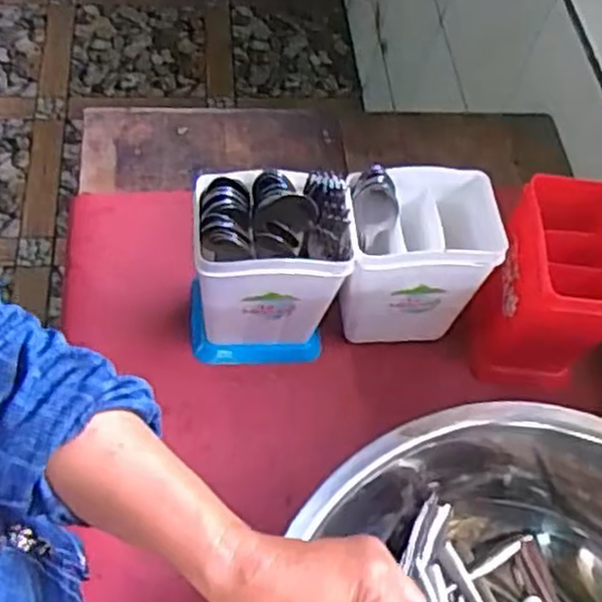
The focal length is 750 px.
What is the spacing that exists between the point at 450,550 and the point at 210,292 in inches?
11.10

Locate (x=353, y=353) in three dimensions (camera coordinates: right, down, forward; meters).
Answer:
(0.050, 0.049, 0.717)

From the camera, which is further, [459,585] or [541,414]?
[459,585]

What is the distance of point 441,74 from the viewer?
1786 mm

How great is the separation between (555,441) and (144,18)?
158.4 cm

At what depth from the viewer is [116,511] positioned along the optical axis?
0.36m

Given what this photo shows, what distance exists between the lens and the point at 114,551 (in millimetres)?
616

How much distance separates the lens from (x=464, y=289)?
634 millimetres

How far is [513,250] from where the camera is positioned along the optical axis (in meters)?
0.66

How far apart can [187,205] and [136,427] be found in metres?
0.41

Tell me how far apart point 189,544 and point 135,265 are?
1.364ft

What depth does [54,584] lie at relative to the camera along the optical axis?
43.0 cm

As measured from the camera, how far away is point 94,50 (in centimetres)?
173.0

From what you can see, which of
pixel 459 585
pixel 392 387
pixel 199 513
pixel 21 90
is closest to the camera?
pixel 199 513

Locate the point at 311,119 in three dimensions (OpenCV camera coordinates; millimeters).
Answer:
(12, -209, 852)

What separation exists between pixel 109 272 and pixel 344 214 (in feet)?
0.86

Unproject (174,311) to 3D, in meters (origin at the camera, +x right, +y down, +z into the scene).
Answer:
(-0.121, 0.010, 0.713)

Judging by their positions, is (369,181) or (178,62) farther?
(178,62)

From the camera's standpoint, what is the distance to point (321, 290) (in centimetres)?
59.9

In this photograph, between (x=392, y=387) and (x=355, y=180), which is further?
(x=392, y=387)

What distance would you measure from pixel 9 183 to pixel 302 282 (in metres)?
1.18

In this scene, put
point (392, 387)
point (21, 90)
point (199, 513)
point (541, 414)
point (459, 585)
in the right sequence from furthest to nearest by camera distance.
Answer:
point (21, 90) → point (392, 387) → point (459, 585) → point (541, 414) → point (199, 513)

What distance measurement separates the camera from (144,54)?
174.0 cm
